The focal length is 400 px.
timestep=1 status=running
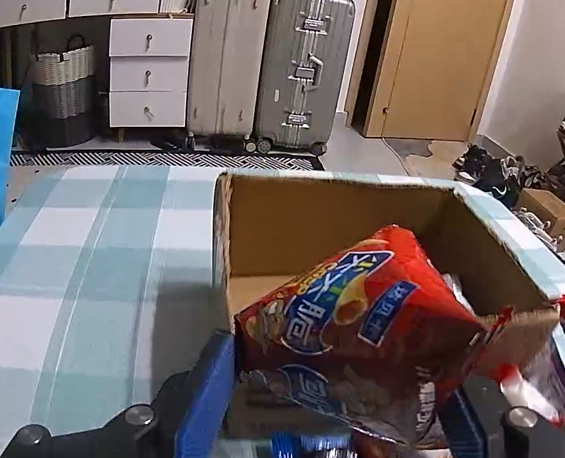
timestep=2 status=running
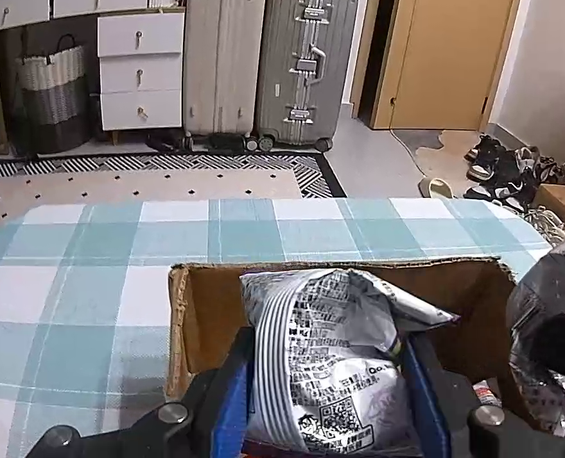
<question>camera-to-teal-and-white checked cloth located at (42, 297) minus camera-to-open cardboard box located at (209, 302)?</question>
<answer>0.4 ft</answer>
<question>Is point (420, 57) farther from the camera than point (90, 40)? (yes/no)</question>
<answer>Yes</answer>
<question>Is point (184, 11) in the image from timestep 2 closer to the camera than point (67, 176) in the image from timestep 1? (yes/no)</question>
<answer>No</answer>
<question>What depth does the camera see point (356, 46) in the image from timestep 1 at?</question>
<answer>8.4 ft</answer>
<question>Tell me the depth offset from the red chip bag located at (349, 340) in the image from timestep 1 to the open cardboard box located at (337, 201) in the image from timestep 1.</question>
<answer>1.0 ft</answer>
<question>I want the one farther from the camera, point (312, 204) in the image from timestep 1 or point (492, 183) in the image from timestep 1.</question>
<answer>Point (492, 183) in the image from timestep 1</answer>
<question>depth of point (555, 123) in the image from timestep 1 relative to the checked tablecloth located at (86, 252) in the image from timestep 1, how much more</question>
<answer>5.8 ft</answer>
